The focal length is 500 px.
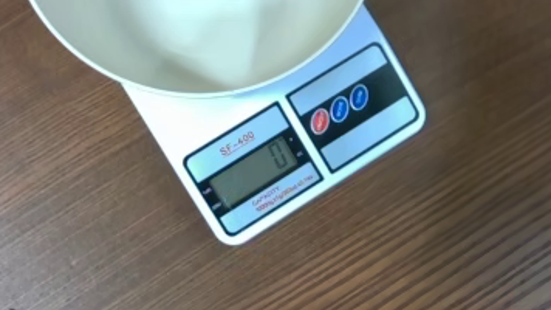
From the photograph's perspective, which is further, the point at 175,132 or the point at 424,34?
the point at 424,34

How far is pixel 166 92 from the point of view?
0.22 m

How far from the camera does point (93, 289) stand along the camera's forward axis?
0.31 metres

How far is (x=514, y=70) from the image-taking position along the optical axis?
0.34 m

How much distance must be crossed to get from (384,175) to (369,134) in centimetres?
3.4

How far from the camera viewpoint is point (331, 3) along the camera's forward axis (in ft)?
0.88

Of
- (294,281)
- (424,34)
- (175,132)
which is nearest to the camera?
(175,132)

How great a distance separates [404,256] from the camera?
32.6 cm

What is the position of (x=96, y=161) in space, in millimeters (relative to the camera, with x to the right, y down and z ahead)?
(-113, 5, 315)

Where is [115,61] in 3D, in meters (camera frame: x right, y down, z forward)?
(-0.081, -0.047, 0.253)

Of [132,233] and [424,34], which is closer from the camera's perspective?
[132,233]

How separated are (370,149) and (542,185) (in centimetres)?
12.6

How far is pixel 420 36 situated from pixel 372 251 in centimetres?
14.7

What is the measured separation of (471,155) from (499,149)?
0.066 feet

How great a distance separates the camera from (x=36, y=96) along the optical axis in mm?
316

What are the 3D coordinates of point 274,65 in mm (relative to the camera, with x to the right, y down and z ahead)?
(-1, -48, 275)

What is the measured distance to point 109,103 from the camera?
319mm

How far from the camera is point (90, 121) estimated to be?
31.7 centimetres

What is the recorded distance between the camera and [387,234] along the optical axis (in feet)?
1.07

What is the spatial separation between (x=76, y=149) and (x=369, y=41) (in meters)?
0.20

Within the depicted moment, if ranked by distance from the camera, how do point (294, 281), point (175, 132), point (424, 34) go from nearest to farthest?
point (175, 132) < point (294, 281) < point (424, 34)

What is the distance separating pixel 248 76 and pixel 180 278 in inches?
5.21

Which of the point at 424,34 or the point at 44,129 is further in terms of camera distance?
the point at 424,34
